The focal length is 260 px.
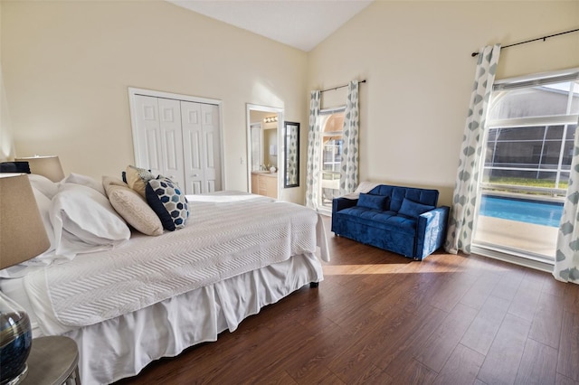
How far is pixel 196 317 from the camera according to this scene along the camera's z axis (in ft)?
5.79

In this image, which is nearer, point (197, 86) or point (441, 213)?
point (441, 213)

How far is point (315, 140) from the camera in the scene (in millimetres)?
5285

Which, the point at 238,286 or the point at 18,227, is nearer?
the point at 18,227

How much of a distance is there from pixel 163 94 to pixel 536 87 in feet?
15.0

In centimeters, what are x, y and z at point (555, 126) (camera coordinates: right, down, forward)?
(289, -71, 282)

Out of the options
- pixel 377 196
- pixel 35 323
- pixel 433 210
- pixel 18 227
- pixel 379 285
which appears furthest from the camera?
pixel 377 196

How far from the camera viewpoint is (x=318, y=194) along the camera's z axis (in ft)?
18.5

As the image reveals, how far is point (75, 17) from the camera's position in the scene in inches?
118

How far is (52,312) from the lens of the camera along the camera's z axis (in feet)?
4.03

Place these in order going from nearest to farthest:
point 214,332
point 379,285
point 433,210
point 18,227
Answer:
point 18,227, point 214,332, point 379,285, point 433,210

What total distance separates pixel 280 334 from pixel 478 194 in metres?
3.04

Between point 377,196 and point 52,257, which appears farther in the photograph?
point 377,196

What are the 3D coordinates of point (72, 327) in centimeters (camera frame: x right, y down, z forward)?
(-108, 68, 130)

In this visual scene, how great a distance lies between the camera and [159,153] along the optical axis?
3816mm

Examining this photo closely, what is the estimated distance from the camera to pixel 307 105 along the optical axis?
18.2 feet

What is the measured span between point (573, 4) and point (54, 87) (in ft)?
18.0

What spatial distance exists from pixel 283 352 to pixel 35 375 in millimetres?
1273

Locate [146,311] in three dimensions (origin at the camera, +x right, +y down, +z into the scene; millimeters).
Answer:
(-866, 718, 1568)

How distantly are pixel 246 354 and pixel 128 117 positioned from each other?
10.8 feet

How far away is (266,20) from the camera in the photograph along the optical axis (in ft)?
13.8

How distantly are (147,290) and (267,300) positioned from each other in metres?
0.97

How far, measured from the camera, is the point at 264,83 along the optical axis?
4.81 m
